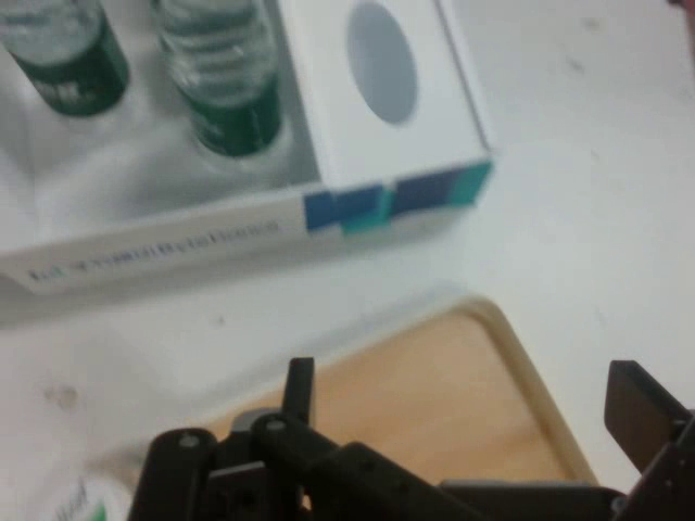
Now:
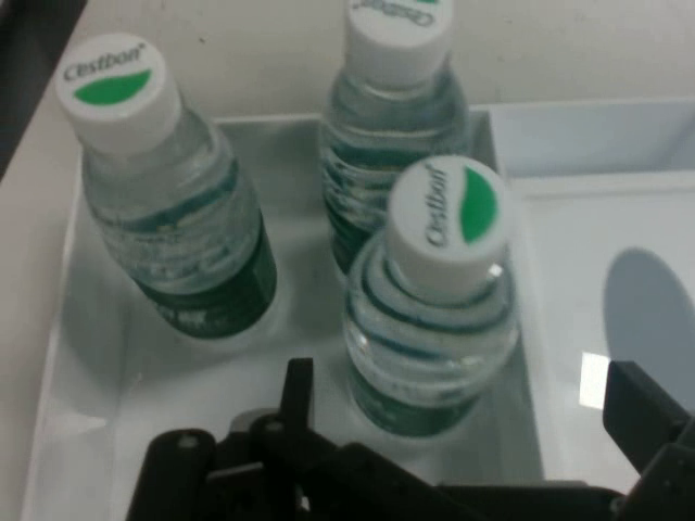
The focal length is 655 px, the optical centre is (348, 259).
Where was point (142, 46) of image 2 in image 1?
out of view
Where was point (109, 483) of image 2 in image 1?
[31, 231]
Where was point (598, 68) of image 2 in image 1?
out of view
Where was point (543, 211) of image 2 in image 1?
out of view
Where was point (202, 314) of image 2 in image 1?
[75, 86]
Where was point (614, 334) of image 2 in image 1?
[357, 61]
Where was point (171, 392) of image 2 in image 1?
[66, 167]
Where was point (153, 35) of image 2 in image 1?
out of view
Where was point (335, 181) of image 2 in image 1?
out of view
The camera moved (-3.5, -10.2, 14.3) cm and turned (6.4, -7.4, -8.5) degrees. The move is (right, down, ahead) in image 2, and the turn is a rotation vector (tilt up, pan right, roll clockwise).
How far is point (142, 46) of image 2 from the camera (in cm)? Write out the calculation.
Match in image 1: out of view, so can't triangulate
Depth ≈ 18.9 cm
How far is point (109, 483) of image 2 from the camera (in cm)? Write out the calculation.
Match in image 1: (31, 231)
Lens distortion: small
Without the rotation = (31, 231) rotated by (-6.4, 7.4, 8.5) degrees = (132, 266)
Shift in y = 266 − 483 = -217 px
Pixels from centre = 266 − 259 = 7 px
Depth = (focal length × move down − pixels from centre × move ahead) ÷ shift = (655 × (-10.2) − 7 × 14.3) ÷ (-217) = (-6681 − 100.1) ÷ (-217) = -6781.1 ÷ (-217) = 31.2 cm
